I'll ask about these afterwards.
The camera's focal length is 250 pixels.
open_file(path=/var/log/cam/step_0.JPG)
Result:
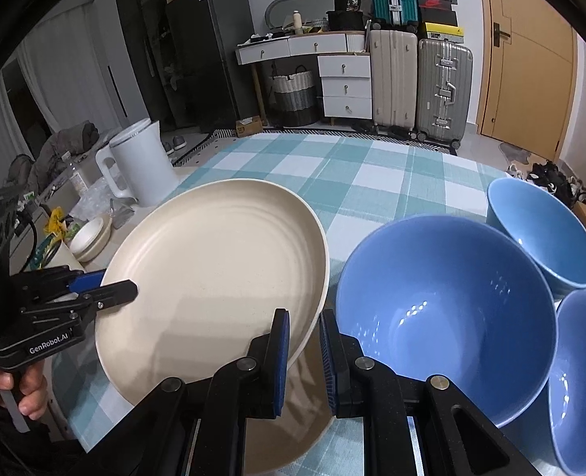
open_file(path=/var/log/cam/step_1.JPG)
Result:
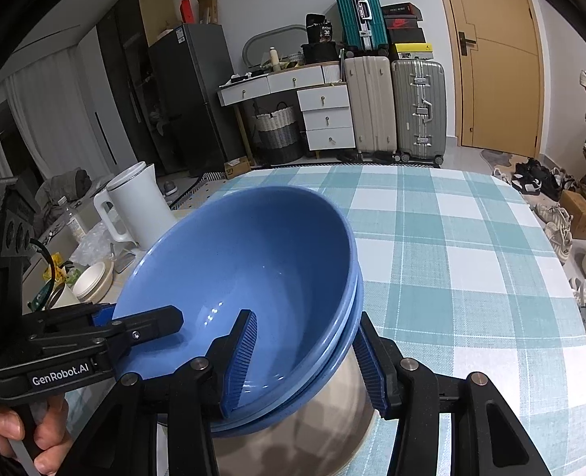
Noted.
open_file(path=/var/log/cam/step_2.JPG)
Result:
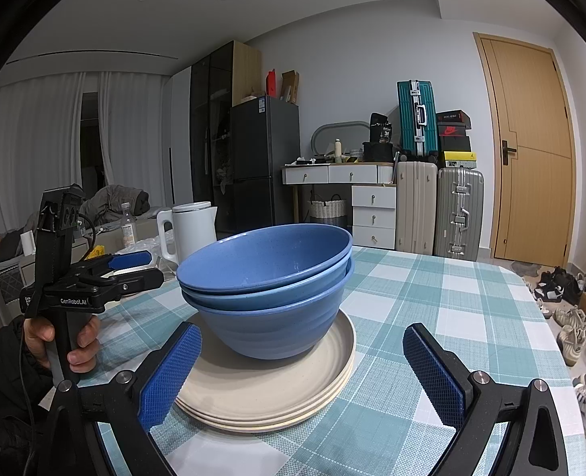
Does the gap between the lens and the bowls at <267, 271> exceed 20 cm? Yep
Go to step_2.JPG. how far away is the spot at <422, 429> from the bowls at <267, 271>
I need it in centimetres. 28.5 cm
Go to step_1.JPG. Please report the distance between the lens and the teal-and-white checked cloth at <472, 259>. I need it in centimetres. 30.4 cm
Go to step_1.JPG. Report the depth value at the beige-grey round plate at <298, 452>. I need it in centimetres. 15.6 cm
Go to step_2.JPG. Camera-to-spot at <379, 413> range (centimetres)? 19.5 cm
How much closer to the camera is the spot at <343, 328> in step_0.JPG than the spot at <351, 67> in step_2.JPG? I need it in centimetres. 242.3 cm
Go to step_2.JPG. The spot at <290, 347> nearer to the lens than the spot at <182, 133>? Yep
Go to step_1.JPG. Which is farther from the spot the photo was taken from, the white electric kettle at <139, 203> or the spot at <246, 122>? The spot at <246, 122>
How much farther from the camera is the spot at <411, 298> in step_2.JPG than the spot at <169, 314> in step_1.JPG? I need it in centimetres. 29.1 cm
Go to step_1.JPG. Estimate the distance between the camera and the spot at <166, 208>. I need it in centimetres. 75.8 cm
